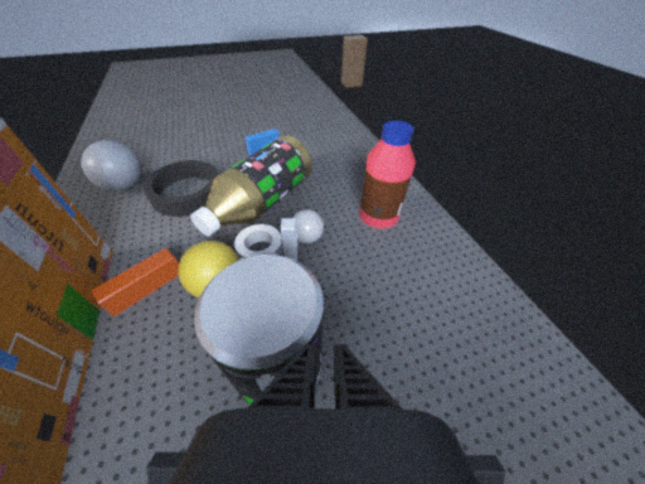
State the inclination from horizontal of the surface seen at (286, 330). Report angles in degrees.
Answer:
approx. 0°
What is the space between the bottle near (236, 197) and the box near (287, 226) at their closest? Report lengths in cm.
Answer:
approx. 5 cm
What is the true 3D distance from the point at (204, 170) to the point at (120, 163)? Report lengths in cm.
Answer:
approx. 10 cm
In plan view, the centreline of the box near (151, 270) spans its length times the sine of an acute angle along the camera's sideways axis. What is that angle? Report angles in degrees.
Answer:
approx. 42°
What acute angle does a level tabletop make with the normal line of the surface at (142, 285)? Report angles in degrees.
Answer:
approx. 1°
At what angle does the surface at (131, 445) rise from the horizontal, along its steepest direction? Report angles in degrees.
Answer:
approx. 0°
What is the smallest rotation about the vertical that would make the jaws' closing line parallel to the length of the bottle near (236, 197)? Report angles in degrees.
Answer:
approx. 57°
